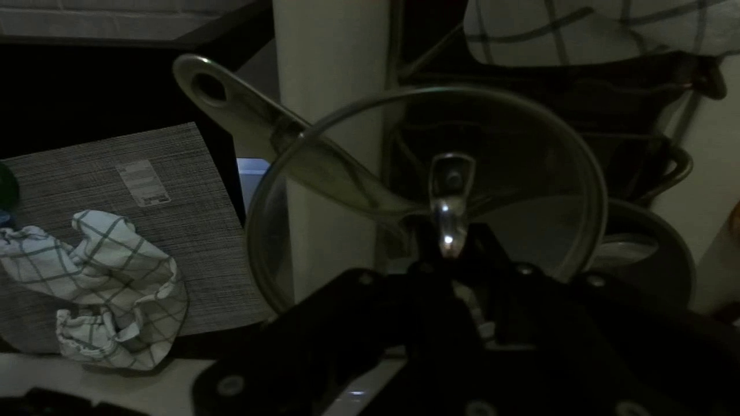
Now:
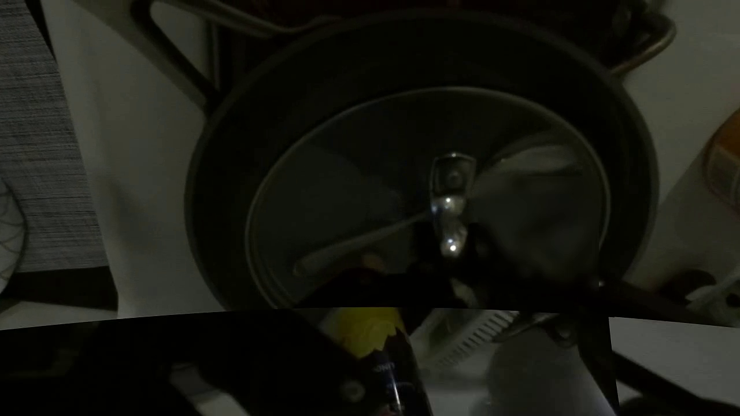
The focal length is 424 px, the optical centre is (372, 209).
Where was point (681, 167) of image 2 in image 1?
[713, 233]
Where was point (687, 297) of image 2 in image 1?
[733, 323]
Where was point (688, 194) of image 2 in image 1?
[722, 250]
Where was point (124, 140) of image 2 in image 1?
[322, 253]
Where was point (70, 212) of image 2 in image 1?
[222, 287]
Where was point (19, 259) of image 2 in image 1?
[180, 326]
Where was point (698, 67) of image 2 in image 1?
[713, 171]
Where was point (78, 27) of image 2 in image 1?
[305, 193]
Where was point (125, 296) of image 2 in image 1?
hidden
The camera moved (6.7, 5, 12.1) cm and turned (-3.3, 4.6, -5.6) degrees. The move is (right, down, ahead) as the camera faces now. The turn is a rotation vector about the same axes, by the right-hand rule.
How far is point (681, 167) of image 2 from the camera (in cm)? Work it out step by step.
In image 1: (713, 233)
Lens distortion: small
With the camera's turn undone = (713, 233) rotated by (3.3, -4.6, 5.6) degrees = (657, 237)
Parallax in y = 237 - 167 = 70 px
Pixels from centre = 237 - 209 = 28 px
Depth = (focal length × move down - pixels from centre × move ahead) / parallax = (424 × 5 - 28 × 12.1) / 70 = (2120 - 338.8) / 70 = 1781.2 / 70 = 25.4 cm
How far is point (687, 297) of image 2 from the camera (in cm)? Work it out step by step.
In image 1: (733, 323)
Lens distortion: small
With the camera's turn undone = (733, 323) rotated by (3.3, -4.6, 5.6) degrees = (663, 322)
Parallax in y = 322 - 297 = 25 px
Pixels from centre = 322 - 209 = 113 px
Depth = (focal length × move down - pixels from centre × move ahead) / parallax = (424 × 5 - 113 × 12.1) / 25 = (2120 - 1367.3) / 25 = 752.7 / 25 = 30.1 cm
